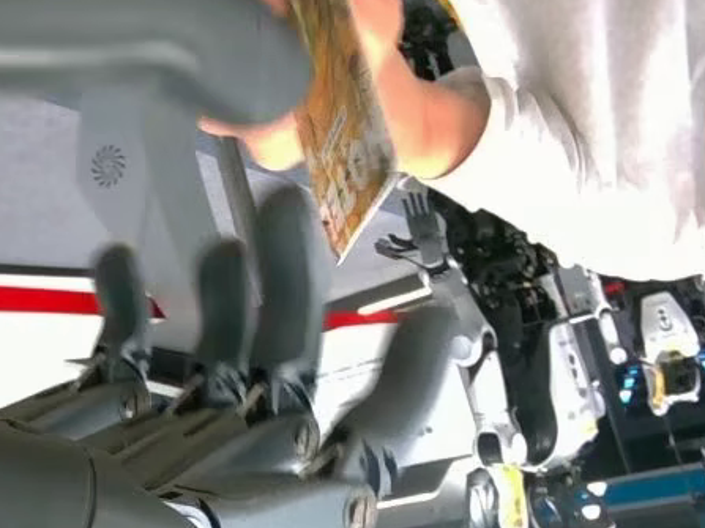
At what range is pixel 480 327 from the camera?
1.818 m

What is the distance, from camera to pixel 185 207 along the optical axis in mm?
1442

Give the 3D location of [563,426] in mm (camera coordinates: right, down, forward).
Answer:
(572, 445, 1862)

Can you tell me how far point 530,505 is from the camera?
6.394 ft

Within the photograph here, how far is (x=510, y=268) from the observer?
1.960 m

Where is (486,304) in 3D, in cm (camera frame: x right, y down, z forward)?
(36.4, 11.6, 189.5)

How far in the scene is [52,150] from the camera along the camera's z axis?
7.980 feet

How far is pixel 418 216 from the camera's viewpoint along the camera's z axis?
1.948 meters

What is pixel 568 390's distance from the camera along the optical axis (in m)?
1.927

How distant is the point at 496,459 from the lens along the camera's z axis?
1.806 meters

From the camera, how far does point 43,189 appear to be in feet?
8.733
